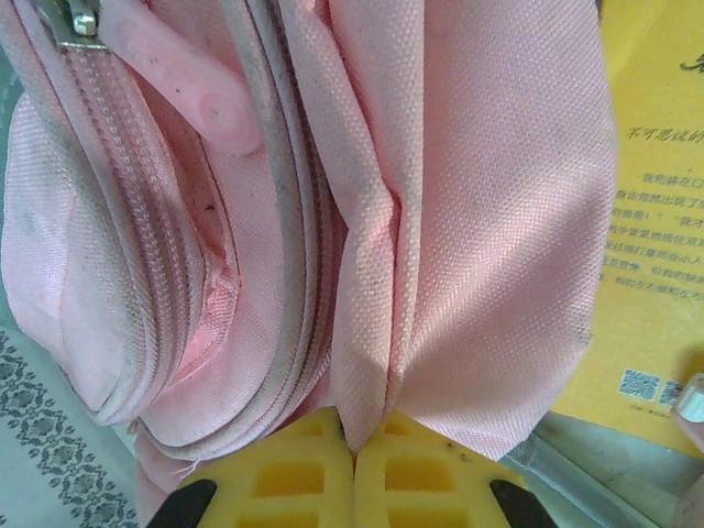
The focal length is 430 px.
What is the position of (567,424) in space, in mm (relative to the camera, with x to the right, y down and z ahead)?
(116, 87, 231)

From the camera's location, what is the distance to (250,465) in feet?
0.226

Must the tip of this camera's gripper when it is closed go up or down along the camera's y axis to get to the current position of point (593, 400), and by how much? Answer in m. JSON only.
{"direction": "down", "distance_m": 0.030}

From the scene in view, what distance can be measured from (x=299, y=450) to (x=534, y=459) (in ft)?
0.656

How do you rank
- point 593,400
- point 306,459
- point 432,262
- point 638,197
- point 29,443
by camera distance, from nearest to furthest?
point 306,459, point 432,262, point 638,197, point 593,400, point 29,443

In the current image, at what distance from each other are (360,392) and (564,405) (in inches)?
6.98

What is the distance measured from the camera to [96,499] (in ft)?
2.342

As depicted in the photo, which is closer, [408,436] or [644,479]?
[408,436]

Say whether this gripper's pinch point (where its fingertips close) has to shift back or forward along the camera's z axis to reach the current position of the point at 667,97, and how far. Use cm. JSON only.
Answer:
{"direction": "forward", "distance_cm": 5.2}

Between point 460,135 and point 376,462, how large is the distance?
67 mm

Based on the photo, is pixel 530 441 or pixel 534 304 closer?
pixel 534 304

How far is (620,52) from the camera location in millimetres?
147

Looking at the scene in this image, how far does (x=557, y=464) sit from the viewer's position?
8.88 inches

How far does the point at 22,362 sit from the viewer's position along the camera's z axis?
0.760 metres

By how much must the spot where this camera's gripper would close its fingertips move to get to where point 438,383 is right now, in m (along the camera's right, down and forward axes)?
(0.019, -0.007, 0.011)

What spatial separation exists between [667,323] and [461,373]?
0.397ft

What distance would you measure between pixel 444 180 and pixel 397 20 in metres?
0.034

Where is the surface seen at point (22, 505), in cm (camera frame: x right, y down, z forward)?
(-51.7, 37.7, 66.6)

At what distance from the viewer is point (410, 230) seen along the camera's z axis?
3.02 inches

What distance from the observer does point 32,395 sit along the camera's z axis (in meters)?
0.742

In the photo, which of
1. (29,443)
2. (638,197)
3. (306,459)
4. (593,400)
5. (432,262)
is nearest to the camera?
(306,459)

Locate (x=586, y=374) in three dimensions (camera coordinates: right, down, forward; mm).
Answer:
(109, 52, 199)

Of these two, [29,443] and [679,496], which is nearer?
[679,496]

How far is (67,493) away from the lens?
700 millimetres

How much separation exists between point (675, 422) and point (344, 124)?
0.199m

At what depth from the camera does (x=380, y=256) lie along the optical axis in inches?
2.97

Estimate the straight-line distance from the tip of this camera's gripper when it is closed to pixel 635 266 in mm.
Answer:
140
